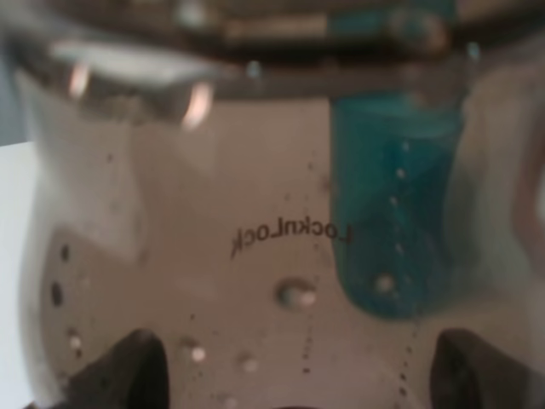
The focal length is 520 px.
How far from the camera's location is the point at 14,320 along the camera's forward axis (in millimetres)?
247

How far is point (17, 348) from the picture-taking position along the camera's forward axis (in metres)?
0.238

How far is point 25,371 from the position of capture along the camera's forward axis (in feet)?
0.755

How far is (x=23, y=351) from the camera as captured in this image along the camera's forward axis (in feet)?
0.777

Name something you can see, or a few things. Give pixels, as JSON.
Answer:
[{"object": "bottle", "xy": [214, 256]}]

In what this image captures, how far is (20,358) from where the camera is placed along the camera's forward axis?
0.235m
